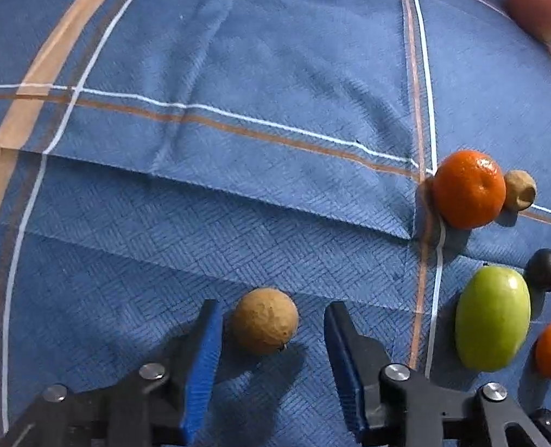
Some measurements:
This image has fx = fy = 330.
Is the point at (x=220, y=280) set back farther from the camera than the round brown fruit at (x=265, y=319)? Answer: yes
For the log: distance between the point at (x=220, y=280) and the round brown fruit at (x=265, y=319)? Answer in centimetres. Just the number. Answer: 3.0
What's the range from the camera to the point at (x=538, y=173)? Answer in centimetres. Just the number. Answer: 18.0
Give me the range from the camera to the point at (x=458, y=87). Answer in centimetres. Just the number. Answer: 18.4
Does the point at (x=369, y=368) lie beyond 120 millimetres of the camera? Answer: no
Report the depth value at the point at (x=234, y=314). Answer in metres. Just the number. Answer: 0.117
